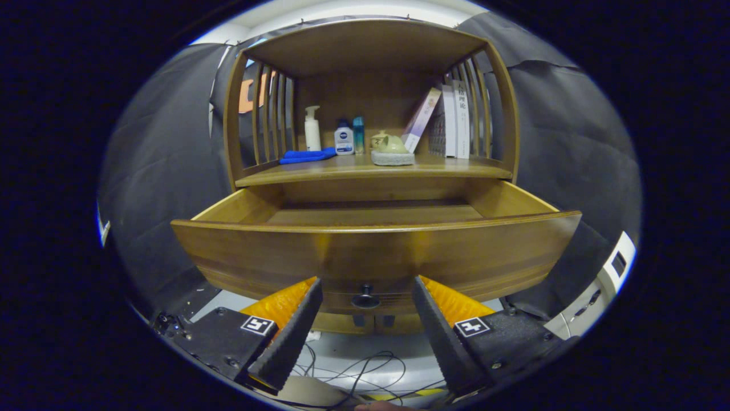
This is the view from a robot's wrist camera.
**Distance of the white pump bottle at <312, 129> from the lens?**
49.2 cm

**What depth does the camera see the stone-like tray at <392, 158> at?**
29.9 cm

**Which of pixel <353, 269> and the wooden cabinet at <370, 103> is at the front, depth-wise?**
pixel <353, 269>

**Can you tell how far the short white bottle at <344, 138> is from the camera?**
54.8 cm

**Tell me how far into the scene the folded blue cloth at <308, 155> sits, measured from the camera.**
47.4 cm

